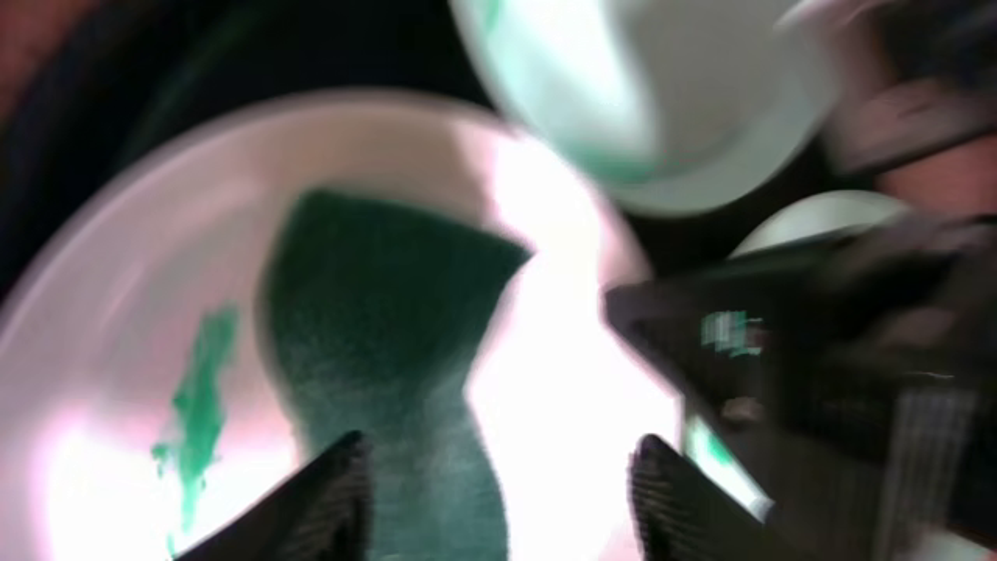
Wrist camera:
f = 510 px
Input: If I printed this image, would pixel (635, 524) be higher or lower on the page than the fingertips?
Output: lower
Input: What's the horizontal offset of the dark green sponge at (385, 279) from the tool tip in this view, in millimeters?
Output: 35 mm to the left
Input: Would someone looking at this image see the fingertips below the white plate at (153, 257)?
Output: yes
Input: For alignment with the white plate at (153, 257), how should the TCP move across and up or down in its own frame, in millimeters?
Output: 87 mm to the left, 22 mm up
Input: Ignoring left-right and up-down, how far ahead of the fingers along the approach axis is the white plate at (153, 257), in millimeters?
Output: 45 mm
